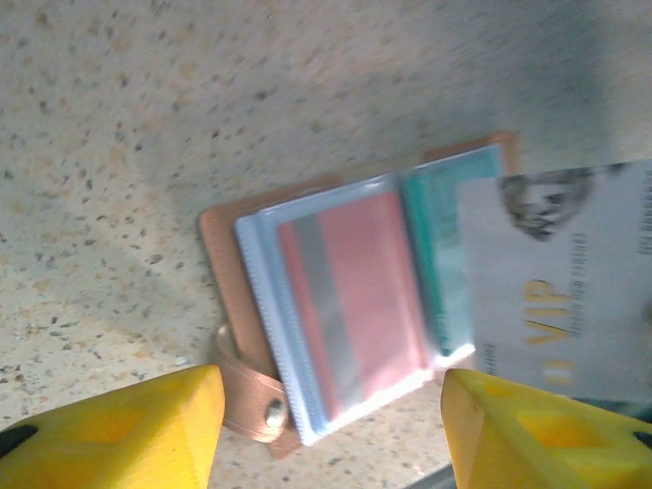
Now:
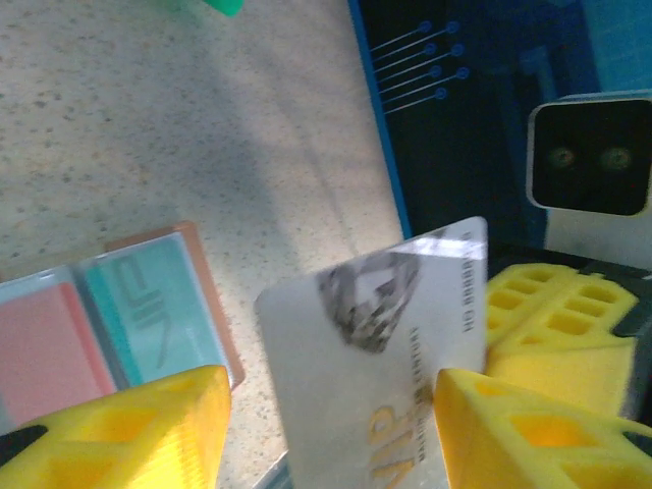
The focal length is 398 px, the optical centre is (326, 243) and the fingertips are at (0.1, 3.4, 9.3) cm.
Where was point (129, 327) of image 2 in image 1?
[436, 244]
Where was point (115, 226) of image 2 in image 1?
[434, 133]
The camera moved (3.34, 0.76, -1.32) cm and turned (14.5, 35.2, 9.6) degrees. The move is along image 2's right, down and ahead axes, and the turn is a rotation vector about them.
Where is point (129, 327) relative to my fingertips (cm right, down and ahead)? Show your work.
In image 1: (436, 244)
Lens distortion: small
Without the rotation = (436, 244) rotated by (-14.5, -35.2, -9.6) degrees = (190, 353)
Disparity in x = 190 − 129 = 61 px
Pixels from centre = 190 − 326 = -136 px
Depth = (focal length × move right − pixels from centre × move ahead) / disparity = (398 × 3.34 − (-136) × (-1.32)) / 61 = (1329.32 − 179.52) / 61 = 1149.8 / 61 = 18.8 cm
Right of the camera = (x − centre x) × depth / focal length = (129 − 326) × 18.8 / 398 = -9.3 cm
Down from the camera = (y − centre y) × depth / focal length = (327 − 243) × 18.8 / 398 = 4.0 cm
Offset = (right, down, depth) − fingertips = (-9.3, 4.0, 18.8) − (0.1, 3.4, 9.3) = (-9.4, 0.6, 9.5) cm
Is that point where the fingertips would close? no
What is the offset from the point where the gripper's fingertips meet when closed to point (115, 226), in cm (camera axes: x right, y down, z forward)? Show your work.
In image 1: (434, 133)
Lens distortion: small
Without the rotation = (434, 133) rotated by (-14.5, -35.2, -9.6) degrees = (170, 242)
Disparity in x = 170 − 115 = 55 px
Pixels from centre = 170 − 326 = -156 px
Depth = (focal length × move right − pixels from centre × move ahead) / disparity = (398 × 3.34 − (-156) × (-1.32)) / 55 = (1329.32 − 205.92) / 55 = 1123.4 / 55 = 20.4 cm
Right of the camera = (x − centre x) × depth / focal length = (115 − 326) × 20.4 / 398 = -10.8 cm
Down from the camera = (y − centre y) × depth / focal length = (226 − 243) × 20.4 / 398 = -0.9 cm
Offset = (right, down, depth) − fingertips = (-10.8, -0.9, 20.4) − (0.1, 3.4, 9.3) = (-10.9, -4.3, 11.1) cm
Is that point where the fingertips would close? no
